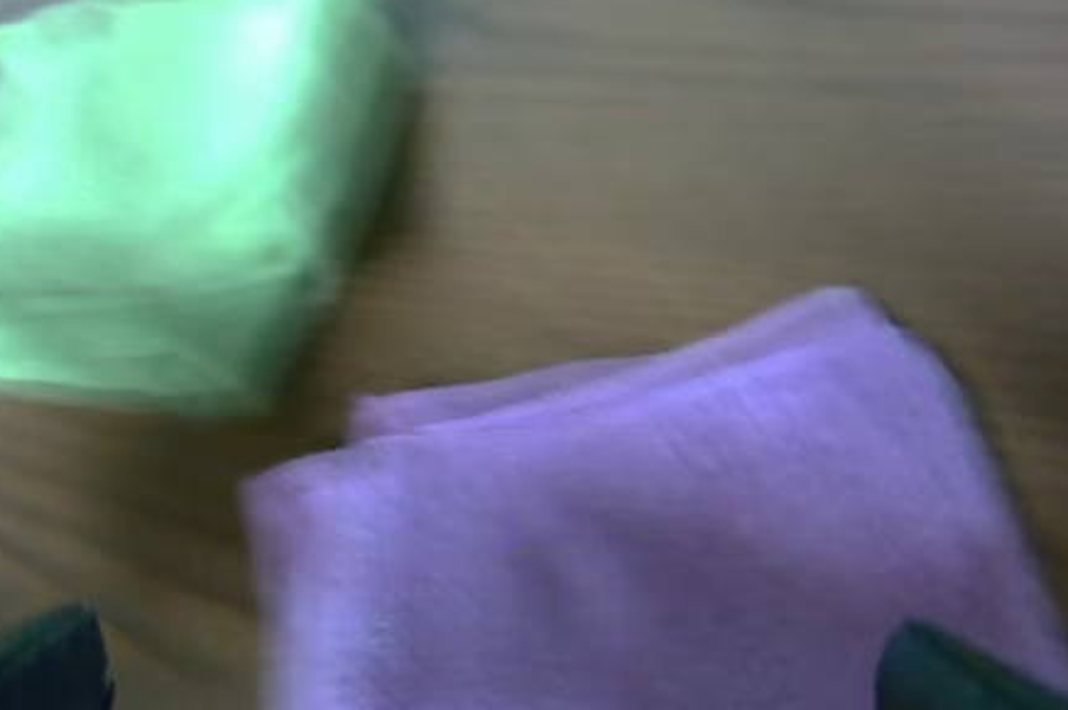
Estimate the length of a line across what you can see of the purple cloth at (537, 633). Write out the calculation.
Actual size ≈ 17.1 cm
Edges: (271, 698), (1012, 520)
Apparent size = √((1012 - 271)² + (698 - 520)²) = 762 px
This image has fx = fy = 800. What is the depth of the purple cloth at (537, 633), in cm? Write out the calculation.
Depth = focal length × actual size / apparent size = 800 × 17.1 / 762 = 18.0 cm
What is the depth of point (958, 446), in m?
0.171
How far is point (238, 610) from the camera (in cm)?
20.5
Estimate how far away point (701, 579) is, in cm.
17.4
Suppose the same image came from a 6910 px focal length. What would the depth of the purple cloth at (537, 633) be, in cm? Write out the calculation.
Depth = focal length × actual size / apparent size = 6910 × 17.1 / 762 = 155.1 cm
